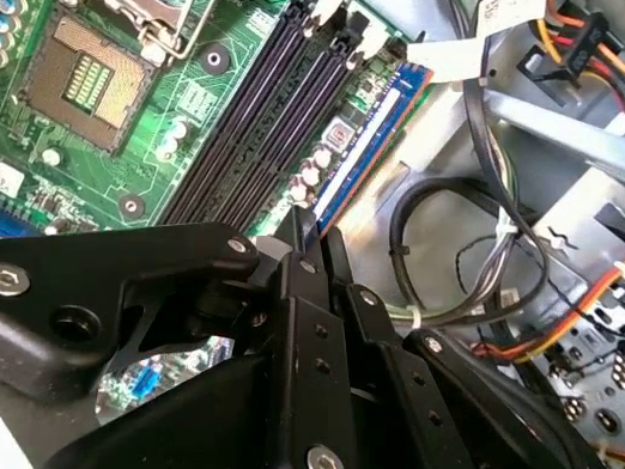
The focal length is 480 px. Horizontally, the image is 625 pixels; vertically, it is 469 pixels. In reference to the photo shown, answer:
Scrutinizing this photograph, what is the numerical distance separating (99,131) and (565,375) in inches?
10.05

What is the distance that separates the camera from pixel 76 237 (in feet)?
0.271

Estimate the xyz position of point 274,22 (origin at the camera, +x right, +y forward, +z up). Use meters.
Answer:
(-0.014, 0.182, 0.080)

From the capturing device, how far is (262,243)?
5.03 inches

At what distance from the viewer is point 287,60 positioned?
185mm

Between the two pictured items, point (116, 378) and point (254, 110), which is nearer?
point (254, 110)

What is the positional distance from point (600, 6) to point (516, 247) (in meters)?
0.105

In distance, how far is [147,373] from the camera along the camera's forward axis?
24.5 cm

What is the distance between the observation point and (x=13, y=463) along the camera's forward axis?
0.191 ft

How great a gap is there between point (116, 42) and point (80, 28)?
14 mm

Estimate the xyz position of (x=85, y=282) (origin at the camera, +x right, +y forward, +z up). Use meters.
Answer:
(-0.037, 0.074, -0.008)

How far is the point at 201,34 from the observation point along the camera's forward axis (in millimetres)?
184

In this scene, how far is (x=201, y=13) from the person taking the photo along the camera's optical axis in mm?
177

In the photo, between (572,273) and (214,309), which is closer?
(214,309)

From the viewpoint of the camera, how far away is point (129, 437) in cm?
5.9

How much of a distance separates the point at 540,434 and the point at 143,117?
0.657 ft

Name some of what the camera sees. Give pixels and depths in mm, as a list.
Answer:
- ram [376, 127]: 148 mm

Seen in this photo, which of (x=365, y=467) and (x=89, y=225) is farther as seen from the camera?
(x=89, y=225)
